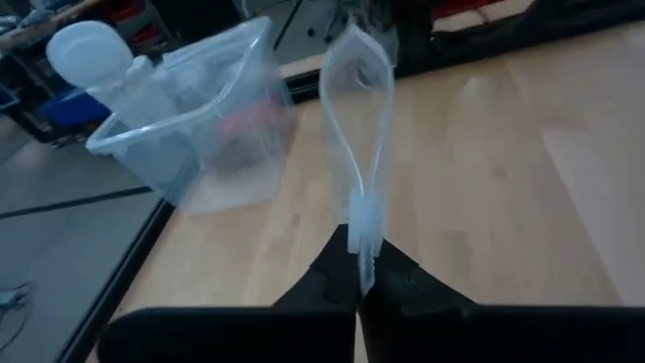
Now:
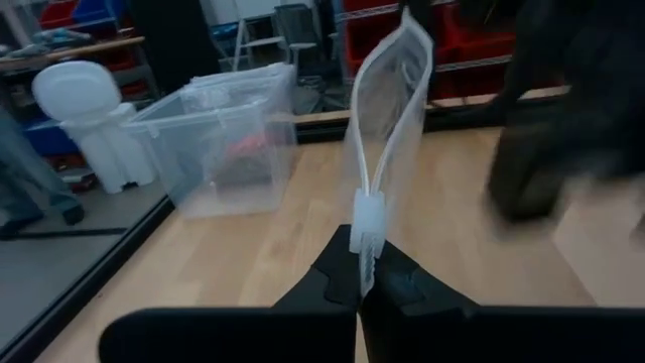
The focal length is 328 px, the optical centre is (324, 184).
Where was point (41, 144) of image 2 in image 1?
[75, 113]
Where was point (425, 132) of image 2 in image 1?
[439, 68]
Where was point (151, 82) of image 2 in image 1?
[161, 23]
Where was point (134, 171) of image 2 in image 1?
hidden
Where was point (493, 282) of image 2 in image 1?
[501, 288]
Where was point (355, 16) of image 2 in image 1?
out of view
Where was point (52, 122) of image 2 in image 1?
[80, 89]
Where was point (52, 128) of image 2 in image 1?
[83, 95]
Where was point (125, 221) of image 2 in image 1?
[169, 175]
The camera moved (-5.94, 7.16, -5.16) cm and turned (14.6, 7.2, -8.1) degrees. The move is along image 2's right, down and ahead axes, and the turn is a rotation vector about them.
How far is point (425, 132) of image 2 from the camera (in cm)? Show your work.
Same point in image 1: (439, 68)
Lens distortion: small
Corrected for the turn = (439, 68) rotated by (-14.6, -7.2, 8.1) degrees = (398, 171)
Shift in y = 171 - 132 = 39 px
Pixels from centre = 171 - 184 = -13 px
Depth = (focal length × move down - pixels from centre × move ahead) / shift = (328 × 7.16 - (-13) × (-5.16)) / 39 = (2348.48 - 67.08) / 39 = 2281.4 / 39 = 58.5 cm
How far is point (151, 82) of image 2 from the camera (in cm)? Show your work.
Same point in image 1: (161, 23)
Lens distortion: small
Corrected for the turn = (161, 23) rotated by (-14.6, -7.2, 8.1) degrees = (144, 87)
Shift in x = 144 - 151 = -7 px, too small to triangulate
Estimated depth ≈ 375.0 cm
